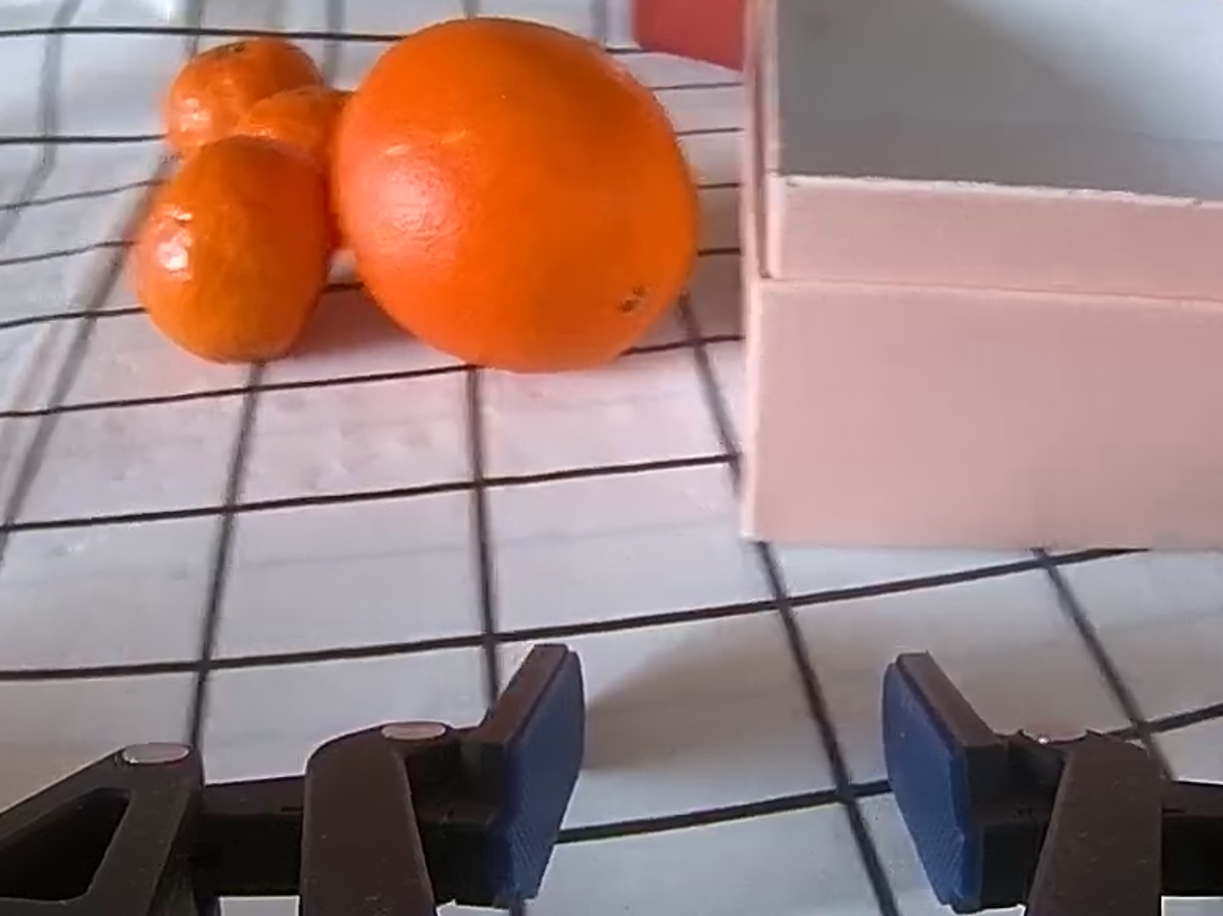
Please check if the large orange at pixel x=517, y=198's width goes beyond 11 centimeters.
no
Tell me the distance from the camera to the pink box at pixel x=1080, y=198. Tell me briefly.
The depth is 16.8 centimeters.
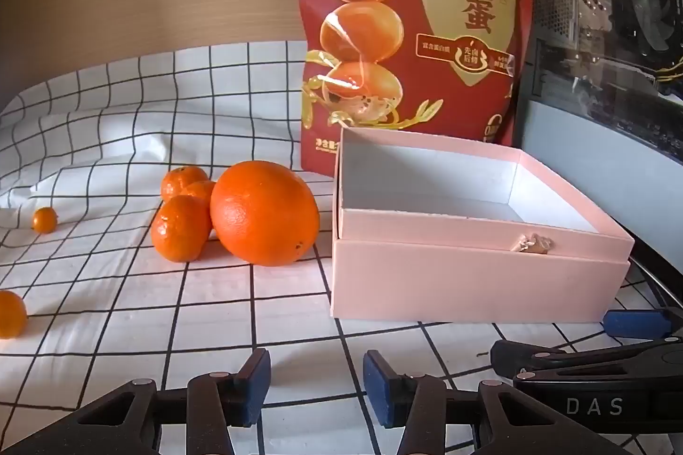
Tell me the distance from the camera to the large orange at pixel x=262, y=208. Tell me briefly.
The depth is 20.7 centimeters.
